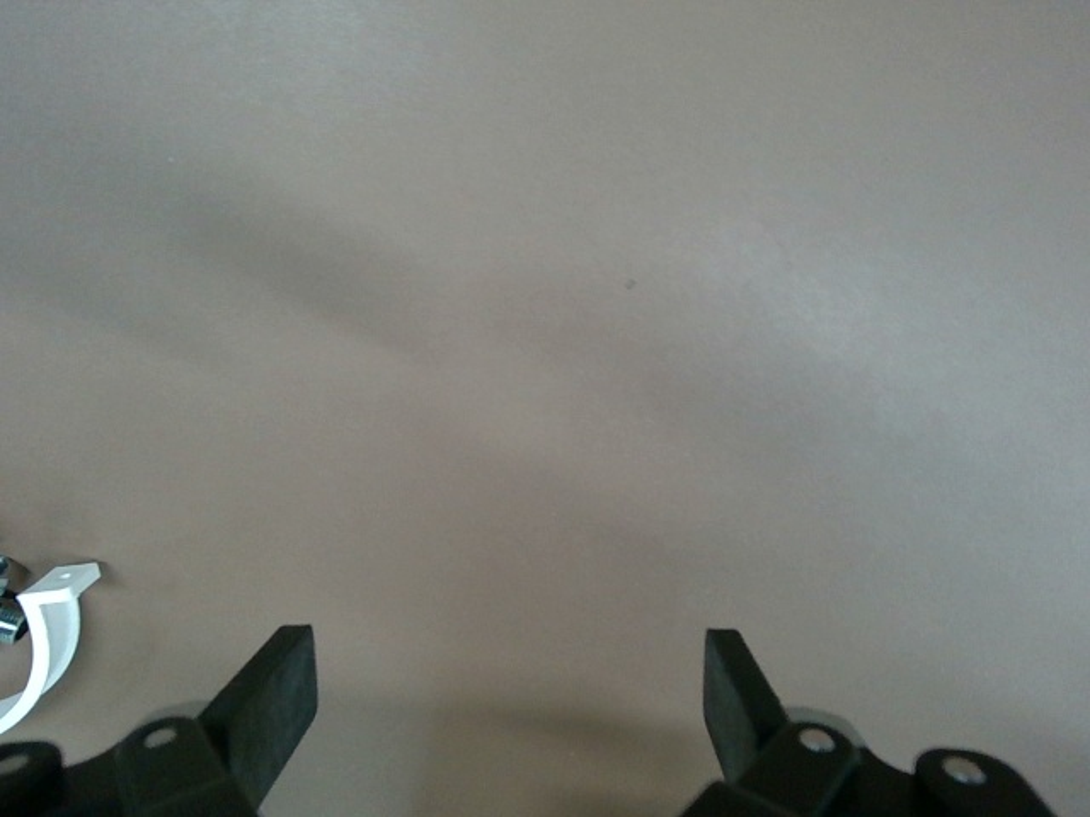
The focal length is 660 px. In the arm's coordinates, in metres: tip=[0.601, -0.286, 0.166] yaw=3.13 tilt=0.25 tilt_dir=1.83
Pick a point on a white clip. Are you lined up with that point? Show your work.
White clip: at (51, 603)
Going straight down, the gripper lands at: (505, 432)
Gap right in the picture ≈ -0.226 m
Gap up in the picture ≈ -0.075 m
Picture right, in the arm's axes = (cos(yaw), sin(yaw)) = (cos(3.13), sin(3.13)) = (-1.000, 0.012)
Picture up, in the arm's axes = (-sin(yaw), cos(yaw)) = (-0.012, -1.000)
Move = gap right × picture right + gap up × picture up = -0.226 × (-1.000, 0.012) + (-0.075) × (-0.012, -1.000) = (0.227, 0.072) m
Target = tip + move = (0.601, -0.286) + (0.227, 0.072) = (0.828, -0.214) m
Distance to move = √(0.227² + 0.072²) = 0.238 m
Lined up (within 0.02 m)? 0.238 ≥ 0.02, so no
